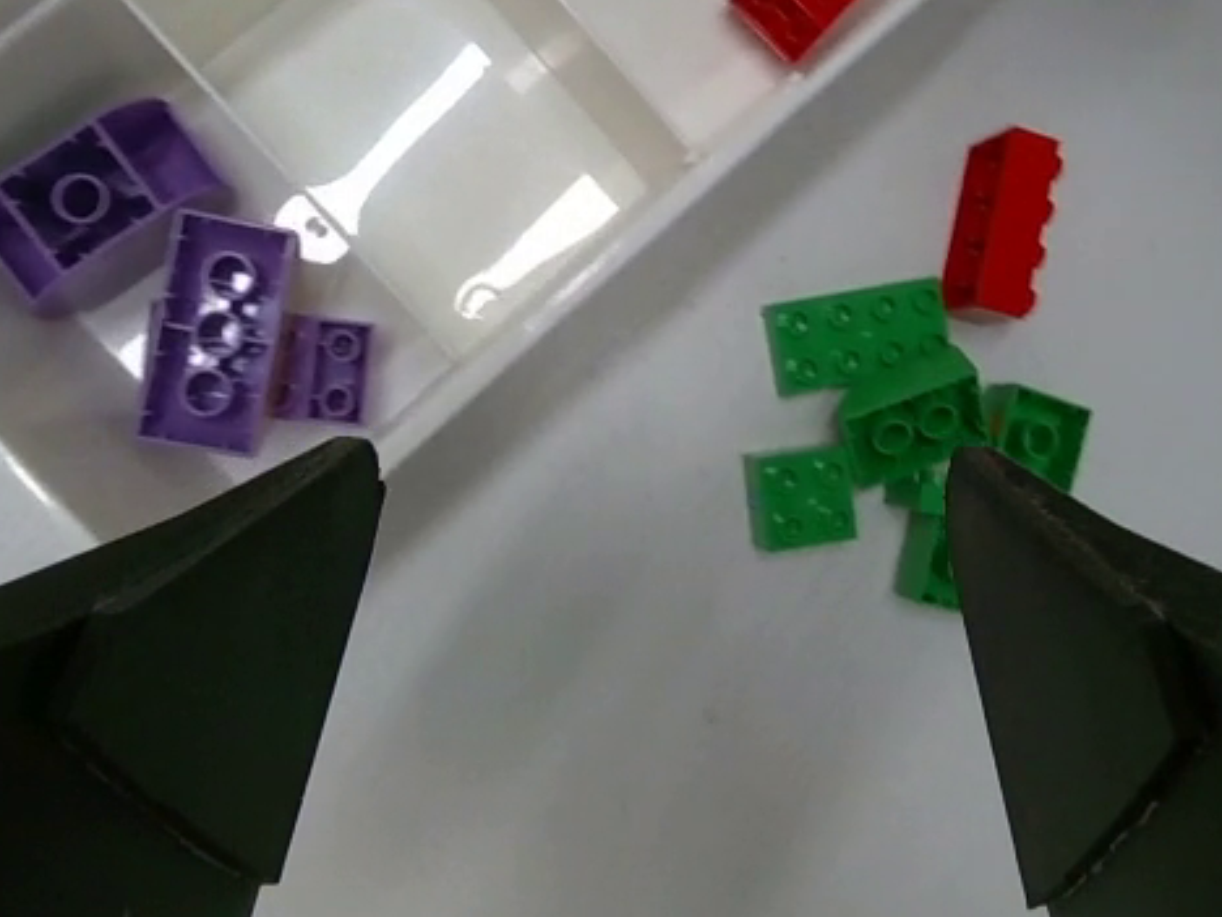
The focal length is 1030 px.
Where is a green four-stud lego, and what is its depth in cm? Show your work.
Location: (797, 487)
Edges: (750, 504), (852, 493)
Size in pixels = √((852 - 750)² + (504 - 493)²) = 103 px
Real size ≈ 3.4 cm
Distance from the camera = focal length × real size / size in pixels = 1030 × 3.4 / 103 = 34.0 cm
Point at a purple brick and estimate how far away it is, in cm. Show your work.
Location: (327, 353)
Edges: (318, 420), (330, 319)
Size in pixels = √((330 - 318)² + (420 - 319)²) = 102 px
Real size ≈ 3.0 cm
Distance from the camera = focal length × real size / size in pixels = 1030 × 3.0 / 102 = 30.3 cm
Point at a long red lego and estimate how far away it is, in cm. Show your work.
Location: (993, 257)
Edges: (985, 310), (1019, 130)
Size in pixels = √((1019 - 985)² + (310 - 130)²) = 183 px
Real size ≈ 6.2 cm
Distance from the camera = focal length × real size / size in pixels = 1030 × 6.2 / 183 = 34.9 cm
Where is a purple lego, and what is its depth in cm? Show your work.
Location: (71, 223)
Edges: (10, 270), (191, 141)
Size in pixels = √((191 - 10)² + (270 - 141)²) = 222 px
Real size ≈ 5.8 cm
Distance from the camera = focal length × real size / size in pixels = 1030 × 5.8 / 222 = 26.9 cm
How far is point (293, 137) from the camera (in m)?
0.322
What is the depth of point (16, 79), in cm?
25.5
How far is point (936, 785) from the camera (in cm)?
36.3
